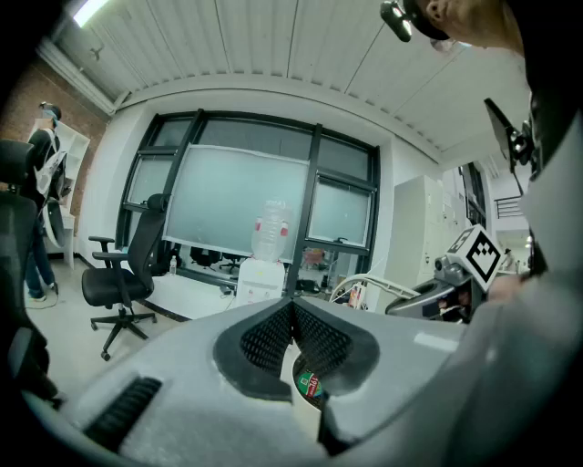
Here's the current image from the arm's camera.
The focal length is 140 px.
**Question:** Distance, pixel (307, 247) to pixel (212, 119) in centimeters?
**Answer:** 226cm

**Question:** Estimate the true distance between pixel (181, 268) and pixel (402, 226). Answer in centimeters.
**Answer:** 258cm

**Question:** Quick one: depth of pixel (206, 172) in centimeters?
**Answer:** 147cm

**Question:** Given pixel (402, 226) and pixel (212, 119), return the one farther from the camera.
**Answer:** pixel (212, 119)

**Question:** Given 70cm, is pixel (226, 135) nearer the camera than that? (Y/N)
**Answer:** N

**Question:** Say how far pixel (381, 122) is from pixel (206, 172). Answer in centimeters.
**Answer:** 236cm

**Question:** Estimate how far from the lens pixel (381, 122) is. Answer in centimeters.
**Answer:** 136cm

